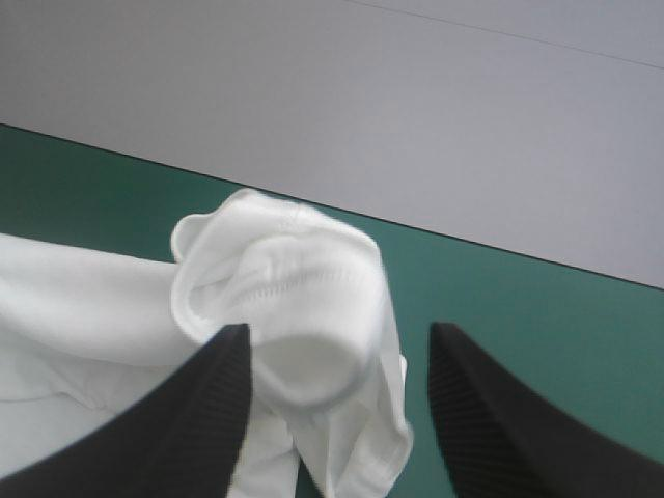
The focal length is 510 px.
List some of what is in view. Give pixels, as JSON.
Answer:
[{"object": "T-shirt", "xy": [281, 281]}]

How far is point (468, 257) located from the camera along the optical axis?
1.192 ft

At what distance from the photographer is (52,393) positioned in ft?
0.92

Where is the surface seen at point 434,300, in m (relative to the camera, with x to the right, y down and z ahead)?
(0.068, 0.050, 0.340)

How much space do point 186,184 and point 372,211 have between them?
139 millimetres

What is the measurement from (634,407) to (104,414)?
30.6cm

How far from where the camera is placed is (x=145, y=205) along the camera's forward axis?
36.5 centimetres

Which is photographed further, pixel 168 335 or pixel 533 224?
pixel 533 224

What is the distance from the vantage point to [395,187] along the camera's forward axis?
15.51 inches

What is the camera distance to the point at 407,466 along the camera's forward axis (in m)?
0.28

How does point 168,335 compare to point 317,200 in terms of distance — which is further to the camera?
point 317,200

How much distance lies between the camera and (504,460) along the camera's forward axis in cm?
7.5

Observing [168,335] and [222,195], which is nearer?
[168,335]

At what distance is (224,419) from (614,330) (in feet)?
1.05

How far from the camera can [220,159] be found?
0.40m

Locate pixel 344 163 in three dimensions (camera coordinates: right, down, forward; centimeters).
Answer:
(1.1, -4.9, 40.4)

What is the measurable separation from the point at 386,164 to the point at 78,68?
275 millimetres

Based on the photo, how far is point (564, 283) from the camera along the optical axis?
35.8 cm
